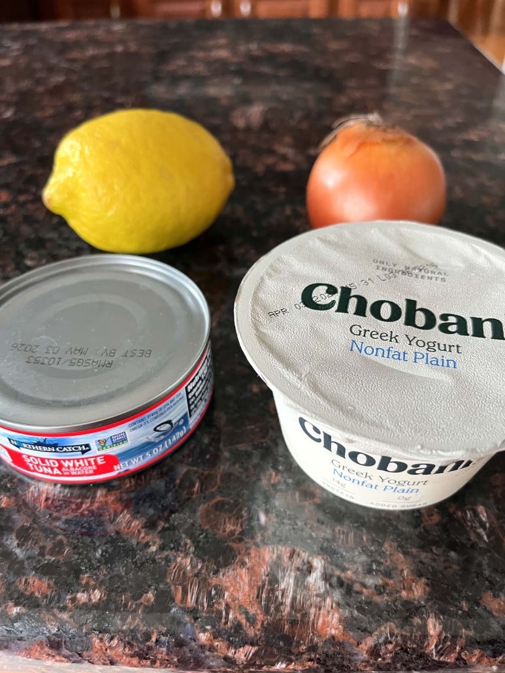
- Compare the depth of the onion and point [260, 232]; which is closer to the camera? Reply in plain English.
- Between the onion and point [260, 232], the one that comes first in depth is the onion.
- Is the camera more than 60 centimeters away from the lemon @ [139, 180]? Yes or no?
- No
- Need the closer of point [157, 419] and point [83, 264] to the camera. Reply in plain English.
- Measured from the camera, the closer of point [157, 419] and point [83, 264] is point [157, 419].
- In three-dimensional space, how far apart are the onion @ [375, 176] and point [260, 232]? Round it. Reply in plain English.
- Between the onion @ [375, 176] and point [260, 232], the distance is 9 centimeters.
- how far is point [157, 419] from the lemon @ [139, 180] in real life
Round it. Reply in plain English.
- The segment joining the lemon @ [139, 180] and point [157, 419] has a length of 13 centimeters.
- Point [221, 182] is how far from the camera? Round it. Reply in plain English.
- The distance between the lens and point [221, 182] is 37 centimeters.
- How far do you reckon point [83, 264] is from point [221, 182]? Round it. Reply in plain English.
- The distance from point [83, 264] to point [221, 182] is 9 centimeters.
